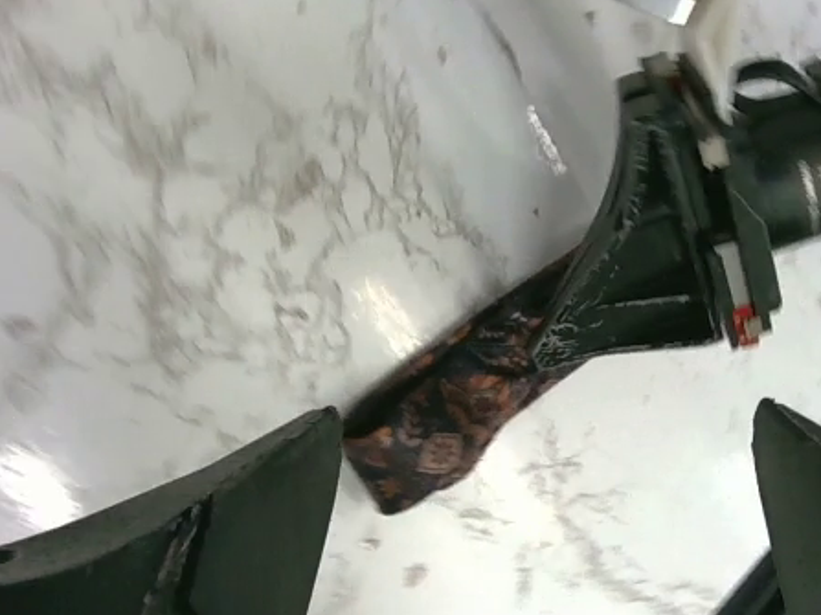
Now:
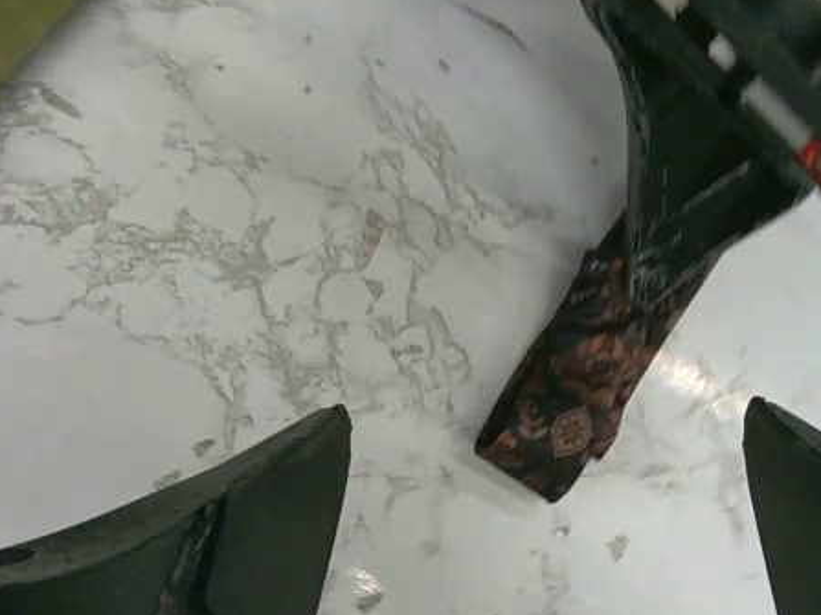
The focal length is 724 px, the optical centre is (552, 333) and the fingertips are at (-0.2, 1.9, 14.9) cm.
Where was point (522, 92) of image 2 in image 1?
[502, 118]
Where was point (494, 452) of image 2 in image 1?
[365, 445]
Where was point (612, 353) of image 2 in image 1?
[498, 396]
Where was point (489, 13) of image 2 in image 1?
[503, 30]
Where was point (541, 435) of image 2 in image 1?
[414, 445]
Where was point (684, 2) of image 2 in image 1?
[723, 163]
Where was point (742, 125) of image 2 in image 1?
[701, 267]
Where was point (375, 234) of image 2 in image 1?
[308, 183]
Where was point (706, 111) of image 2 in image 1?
[676, 240]
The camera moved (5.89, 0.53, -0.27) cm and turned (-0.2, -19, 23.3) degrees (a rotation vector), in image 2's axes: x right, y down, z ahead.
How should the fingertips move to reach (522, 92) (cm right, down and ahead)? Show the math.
In image 1: (502, 118)
Lens distortion: small
Without the rotation = (502, 118) rotated by (0.2, 19, -23.3) degrees = (655, 102)
Parallax in x = 655 - 522 = 133 px
Pixels from centre = 655 - 552 = 103 px
Depth = (focal length * move right - pixels from centre * move ahead) / parallax = (724 * 5.89 - 103 * (-0.27)) / 133 = (4264.36 - (-27.81)) / 133 = 4292.17 / 133 = 32.3 cm
Right of the camera = (x - centre x) * depth / focal length = (522 - 552) * 32.3 / 724 = -1.3 cm
Down from the camera = (y - centre y) * depth / focal length = (92 - 333) * 32.3 / 724 = -10.8 cm
Offset = (right, down, depth) - fingertips = (-1.3, -10.8, 32.3) - (-0.2, 1.9, 14.9) = (-1.1, -12.7, 17.4) cm
Between the fingers? no
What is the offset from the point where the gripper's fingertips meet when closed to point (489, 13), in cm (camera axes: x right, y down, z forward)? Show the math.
In image 1: (503, 30)
Lens distortion: small
Without the rotation = (503, 30) rotated by (0.2, 19, -23.3) degrees = (621, 21)
Parallax in x = 621 - 489 = 132 px
Pixels from centre = 621 - 552 = 69 px
Depth = (focal length * move right - pixels from centre * move ahead) / parallax = (724 * 5.89 - 69 * (-0.27)) / 132 = (4264.36 - (-18.63)) / 132 = 4282.99 / 132 = 32.4 cm
Right of the camera = (x - centre x) * depth / focal length = (489 - 552) * 32.4 / 724 = -2.8 cm
Down from the camera = (y - centre y) * depth / focal length = (13 - 333) * 32.4 / 724 = -14.3 cm
Offset = (right, down, depth) - fingertips = (-2.8, -14.3, 32.4) - (-0.2, 1.9, 14.9) = (-2.6, -16.2, 17.5) cm
Between the fingers? no
